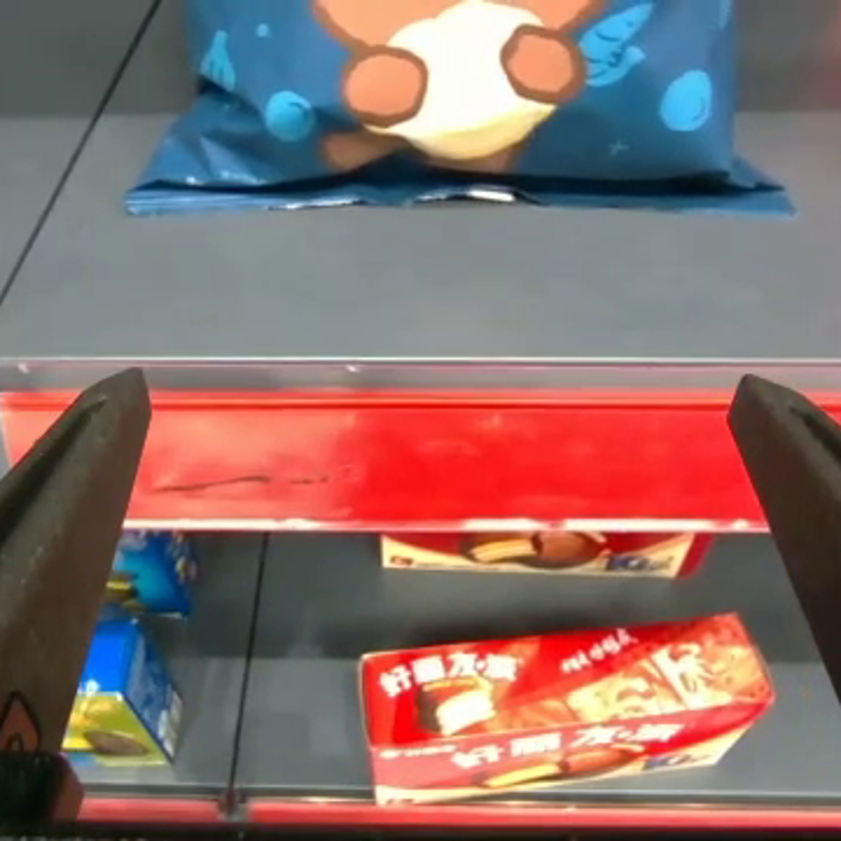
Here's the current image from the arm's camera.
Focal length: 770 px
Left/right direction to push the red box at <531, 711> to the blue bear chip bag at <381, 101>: left.
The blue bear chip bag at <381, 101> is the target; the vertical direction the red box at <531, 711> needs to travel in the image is up.
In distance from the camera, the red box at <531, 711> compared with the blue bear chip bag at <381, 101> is farther.
